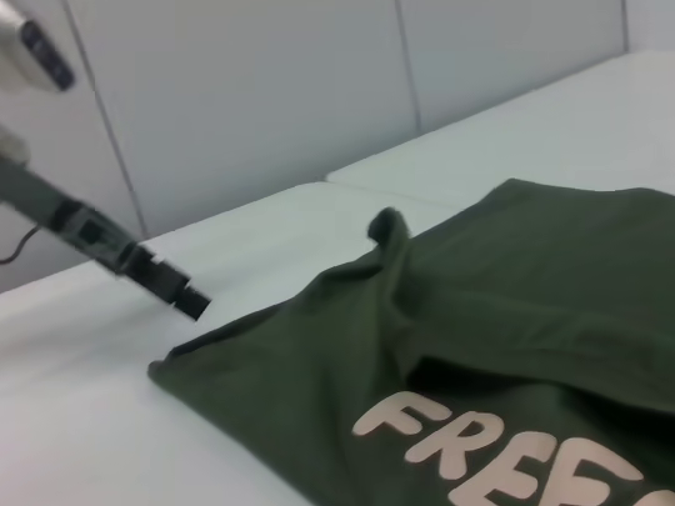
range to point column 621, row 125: 34 inches
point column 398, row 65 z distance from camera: 40 inches
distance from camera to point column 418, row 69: 41 inches
